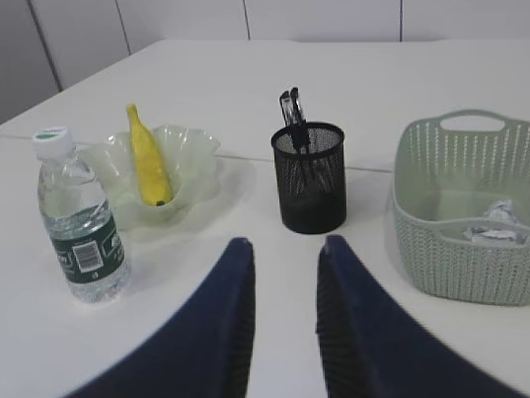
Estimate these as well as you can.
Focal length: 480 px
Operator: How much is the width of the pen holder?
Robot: 76 mm
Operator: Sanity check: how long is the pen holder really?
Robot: 130 mm
